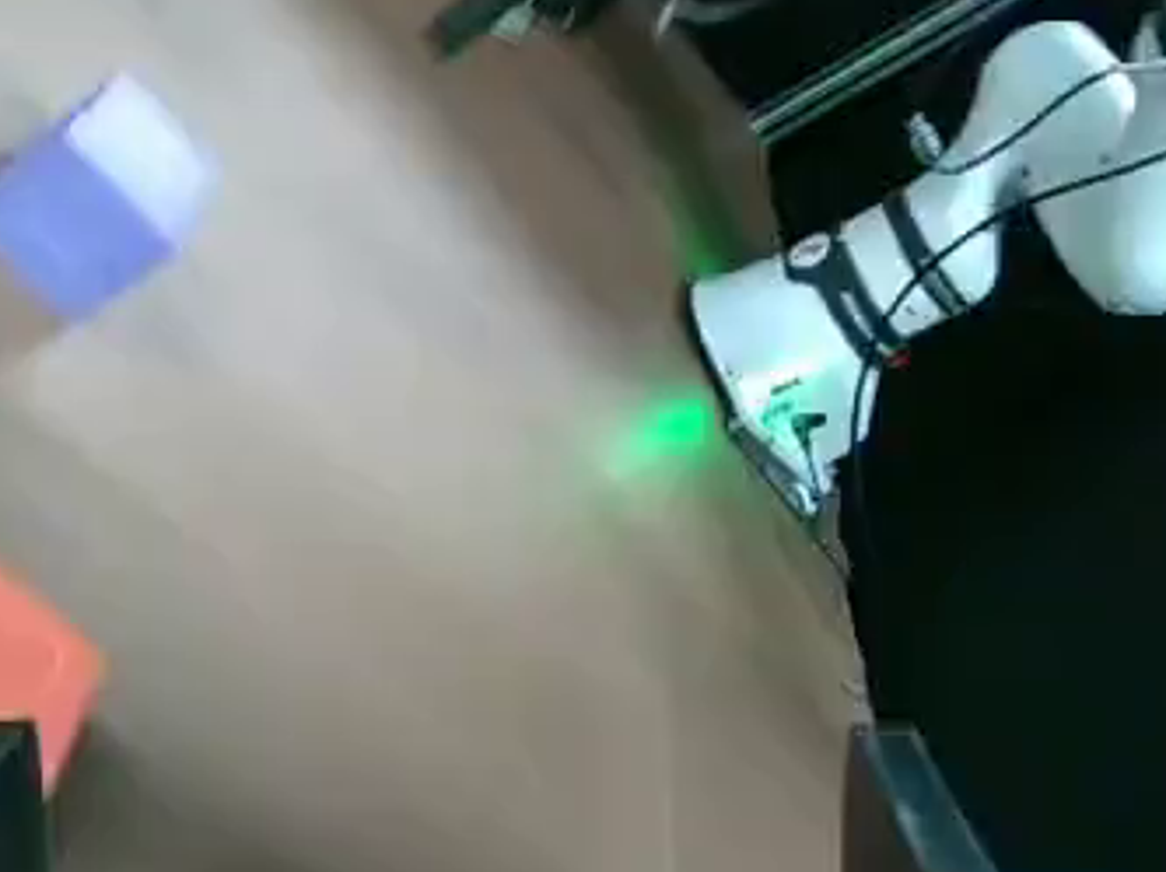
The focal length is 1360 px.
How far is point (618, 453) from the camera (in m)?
0.91
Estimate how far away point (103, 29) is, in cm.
63.5
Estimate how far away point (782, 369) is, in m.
1.12
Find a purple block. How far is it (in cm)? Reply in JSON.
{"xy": [103, 197], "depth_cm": 48.7}
